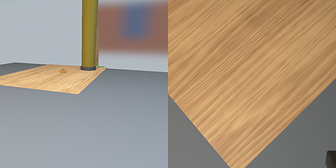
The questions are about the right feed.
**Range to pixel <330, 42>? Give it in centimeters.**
approximately 40.0 cm

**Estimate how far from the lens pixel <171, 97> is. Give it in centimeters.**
approximately 37.1 cm

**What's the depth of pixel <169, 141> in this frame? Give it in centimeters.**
approximately 36.0 cm

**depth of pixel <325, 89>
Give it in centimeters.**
approximately 38.7 cm

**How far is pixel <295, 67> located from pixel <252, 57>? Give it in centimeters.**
approximately 7.7 cm

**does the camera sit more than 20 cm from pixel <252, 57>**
yes

